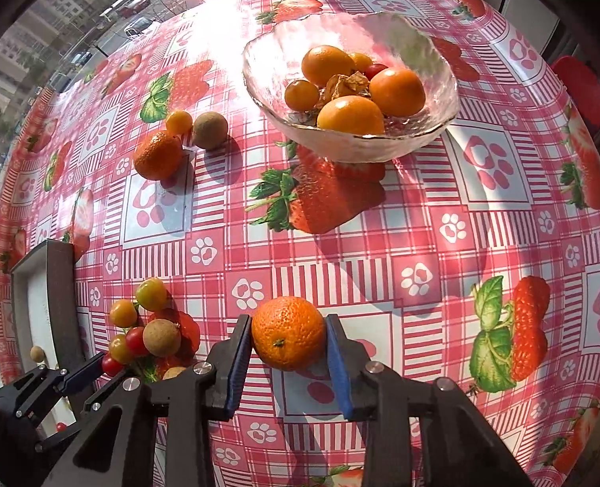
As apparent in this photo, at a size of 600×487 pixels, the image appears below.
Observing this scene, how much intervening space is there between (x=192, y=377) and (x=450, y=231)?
0.482ft

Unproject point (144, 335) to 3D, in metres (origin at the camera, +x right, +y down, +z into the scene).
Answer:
(-0.096, 0.056, 0.120)

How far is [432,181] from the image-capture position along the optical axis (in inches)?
5.18

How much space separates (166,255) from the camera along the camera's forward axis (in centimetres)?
14.9

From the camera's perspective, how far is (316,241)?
5.34 inches

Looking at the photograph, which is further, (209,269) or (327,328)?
(209,269)

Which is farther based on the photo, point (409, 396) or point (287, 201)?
point (287, 201)

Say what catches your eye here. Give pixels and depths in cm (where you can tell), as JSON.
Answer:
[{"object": "small yellow tomato", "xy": [178, 122], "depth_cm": 15.1}, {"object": "mandarin", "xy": [288, 331], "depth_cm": 9.7}, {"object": "glass bowl", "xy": [444, 122]}]

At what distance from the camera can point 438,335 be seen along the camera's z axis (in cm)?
11.5

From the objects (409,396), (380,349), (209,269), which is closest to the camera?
(409,396)

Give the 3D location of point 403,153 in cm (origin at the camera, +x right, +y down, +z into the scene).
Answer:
(5.3, -4.7, 11.1)

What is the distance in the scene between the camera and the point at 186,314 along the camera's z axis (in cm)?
14.0

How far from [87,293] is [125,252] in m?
0.072

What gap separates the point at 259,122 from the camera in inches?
6.12

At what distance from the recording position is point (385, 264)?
0.127m

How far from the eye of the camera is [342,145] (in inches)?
4.01

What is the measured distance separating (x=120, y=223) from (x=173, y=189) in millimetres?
60
